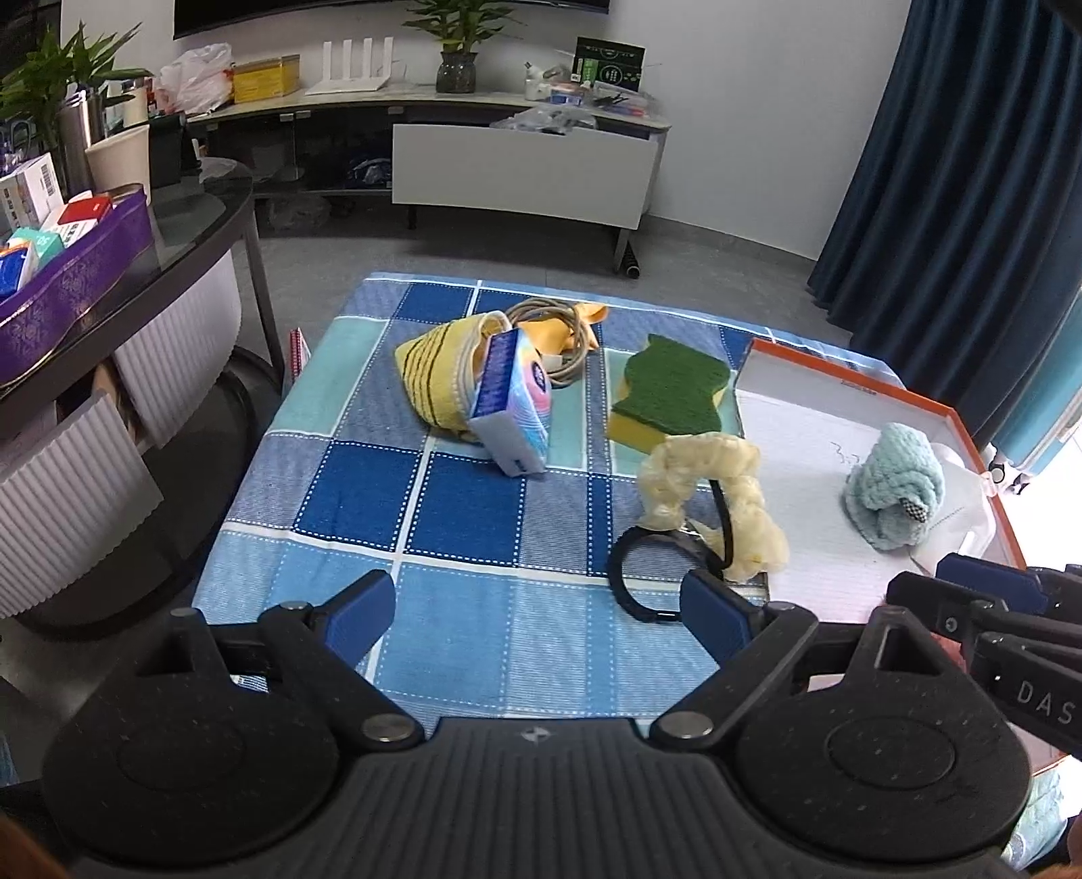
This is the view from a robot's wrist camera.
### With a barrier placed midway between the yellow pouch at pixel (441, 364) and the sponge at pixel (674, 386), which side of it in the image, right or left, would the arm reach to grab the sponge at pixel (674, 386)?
right

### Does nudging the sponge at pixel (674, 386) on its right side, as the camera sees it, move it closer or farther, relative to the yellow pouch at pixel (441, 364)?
closer

